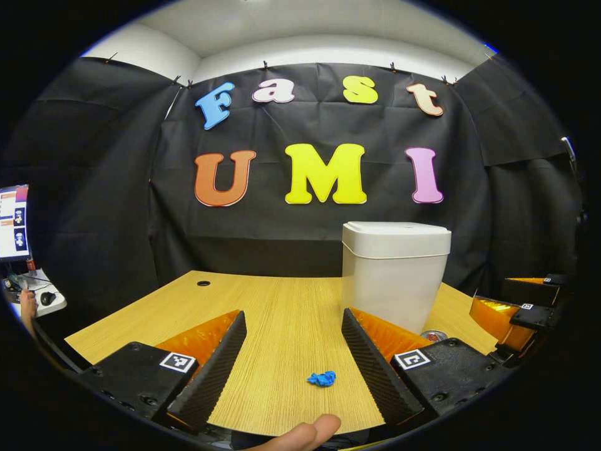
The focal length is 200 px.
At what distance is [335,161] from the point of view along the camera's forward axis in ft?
2.579

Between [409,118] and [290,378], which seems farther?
[409,118]

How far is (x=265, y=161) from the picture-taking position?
80.3 centimetres

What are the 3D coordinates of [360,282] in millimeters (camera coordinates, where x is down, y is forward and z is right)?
(105, 307, 100)

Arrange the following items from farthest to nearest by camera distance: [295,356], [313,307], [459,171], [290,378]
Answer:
[459,171]
[313,307]
[295,356]
[290,378]

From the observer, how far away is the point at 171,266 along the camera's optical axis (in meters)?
0.783

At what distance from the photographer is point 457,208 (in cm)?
70.9

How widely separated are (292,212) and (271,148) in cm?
33.4

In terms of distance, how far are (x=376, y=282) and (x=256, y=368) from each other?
0.893ft

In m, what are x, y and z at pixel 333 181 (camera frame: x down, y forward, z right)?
(-0.201, 0.788, 0.134)

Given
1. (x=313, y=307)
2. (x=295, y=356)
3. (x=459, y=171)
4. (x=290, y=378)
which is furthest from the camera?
(x=459, y=171)

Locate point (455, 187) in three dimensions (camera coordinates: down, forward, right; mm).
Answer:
(-203, 707, 716)

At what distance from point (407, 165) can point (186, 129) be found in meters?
1.075

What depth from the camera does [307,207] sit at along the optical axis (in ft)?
2.579

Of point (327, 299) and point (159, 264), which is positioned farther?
point (159, 264)

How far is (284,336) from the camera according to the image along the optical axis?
0.375 metres

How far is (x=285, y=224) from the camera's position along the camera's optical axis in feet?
2.560

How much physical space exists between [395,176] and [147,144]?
1.172 metres

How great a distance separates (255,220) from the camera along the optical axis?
0.785 meters

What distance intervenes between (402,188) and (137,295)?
51.48 inches

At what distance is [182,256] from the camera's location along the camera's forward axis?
78.9cm

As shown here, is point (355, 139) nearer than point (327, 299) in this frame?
No

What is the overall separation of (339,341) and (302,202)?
587 millimetres
